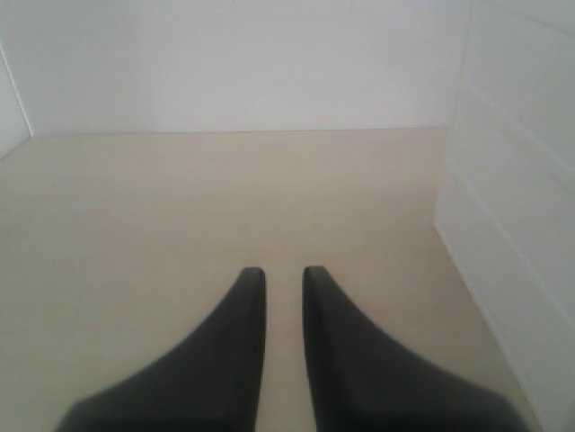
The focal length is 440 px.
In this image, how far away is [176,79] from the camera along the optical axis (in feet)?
1.699

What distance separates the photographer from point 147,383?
62 millimetres

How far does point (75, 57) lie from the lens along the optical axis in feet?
1.665

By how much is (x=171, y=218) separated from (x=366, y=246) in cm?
16.7

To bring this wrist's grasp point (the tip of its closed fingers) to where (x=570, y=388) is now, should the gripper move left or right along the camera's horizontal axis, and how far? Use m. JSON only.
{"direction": "right", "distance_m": 0.125}

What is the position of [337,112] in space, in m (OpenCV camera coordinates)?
(0.062, -0.101, 0.533)

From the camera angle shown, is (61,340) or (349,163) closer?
(61,340)

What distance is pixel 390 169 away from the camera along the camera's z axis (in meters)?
0.443

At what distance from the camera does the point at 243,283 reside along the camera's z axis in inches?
4.15

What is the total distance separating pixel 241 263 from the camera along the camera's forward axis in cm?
32.5

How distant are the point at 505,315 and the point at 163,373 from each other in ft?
0.764

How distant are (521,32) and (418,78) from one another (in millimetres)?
306

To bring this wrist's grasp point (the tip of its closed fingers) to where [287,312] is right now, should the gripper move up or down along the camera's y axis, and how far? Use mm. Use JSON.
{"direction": "down", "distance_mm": 42}

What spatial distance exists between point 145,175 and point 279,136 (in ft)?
0.536

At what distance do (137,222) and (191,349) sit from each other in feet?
1.051

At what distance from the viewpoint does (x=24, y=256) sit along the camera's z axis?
34.1 centimetres

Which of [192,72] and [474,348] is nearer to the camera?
[474,348]

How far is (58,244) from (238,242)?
0.143 metres

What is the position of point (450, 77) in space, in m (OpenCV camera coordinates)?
(0.188, -0.135, 0.509)

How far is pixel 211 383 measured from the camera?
0.202ft

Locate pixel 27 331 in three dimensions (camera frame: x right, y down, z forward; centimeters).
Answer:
(-15.9, 8.3, 27.5)

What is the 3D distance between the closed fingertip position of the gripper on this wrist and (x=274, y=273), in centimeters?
19.6

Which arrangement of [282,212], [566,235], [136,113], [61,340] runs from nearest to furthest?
[566,235]
[61,340]
[282,212]
[136,113]

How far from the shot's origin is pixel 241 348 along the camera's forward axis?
0.076 metres

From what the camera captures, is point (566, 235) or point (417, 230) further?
point (417, 230)

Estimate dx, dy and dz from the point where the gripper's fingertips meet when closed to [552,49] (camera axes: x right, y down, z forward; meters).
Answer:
(0.112, -0.094, 0.071)

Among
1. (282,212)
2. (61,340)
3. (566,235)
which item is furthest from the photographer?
(282,212)
